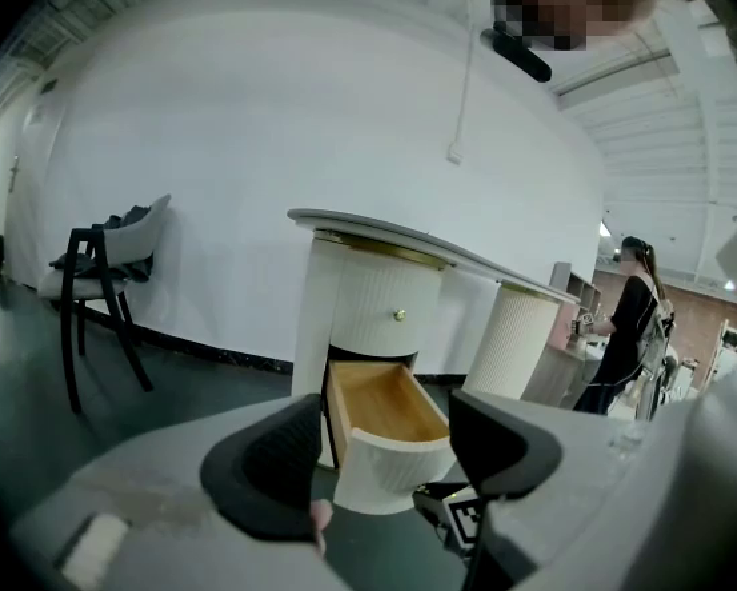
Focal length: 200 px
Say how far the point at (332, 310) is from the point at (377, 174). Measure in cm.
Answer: About 70.7 centimetres
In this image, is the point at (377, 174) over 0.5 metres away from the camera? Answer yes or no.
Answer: Yes
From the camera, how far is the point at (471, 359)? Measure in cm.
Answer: About 117.9 centimetres
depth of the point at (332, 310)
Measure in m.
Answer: About 0.435 metres
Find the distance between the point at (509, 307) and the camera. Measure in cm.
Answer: About 70.4 centimetres
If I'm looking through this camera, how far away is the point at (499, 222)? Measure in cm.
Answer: About 98.4 centimetres
